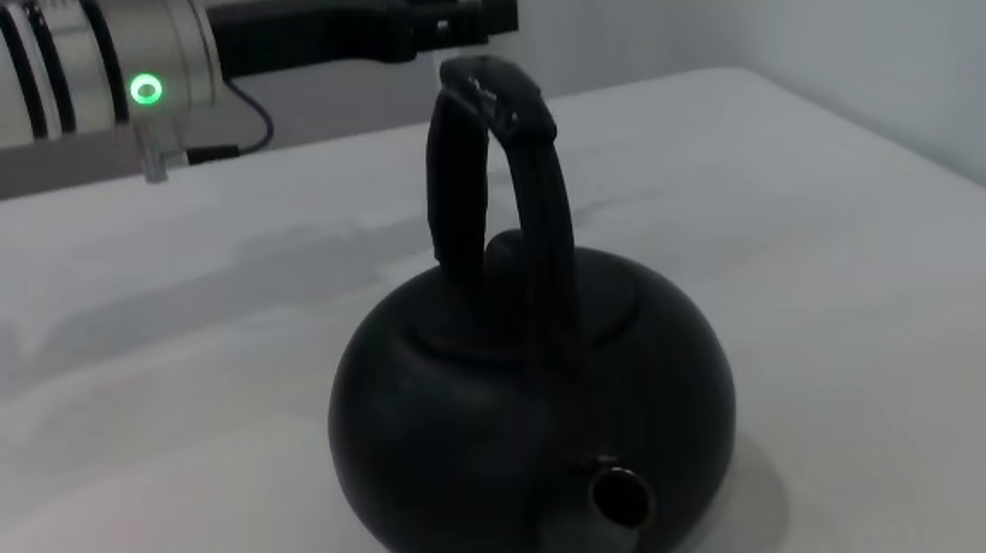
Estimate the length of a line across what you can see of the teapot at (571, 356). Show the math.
Real size ≈ 11.6 cm
Opposite edges: (391, 295), (735, 412)
Apparent size = √((735 - 391)² + (412 - 295)²) = 363 px
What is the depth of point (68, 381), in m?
0.474
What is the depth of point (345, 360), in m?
0.334
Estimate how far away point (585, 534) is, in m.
0.261
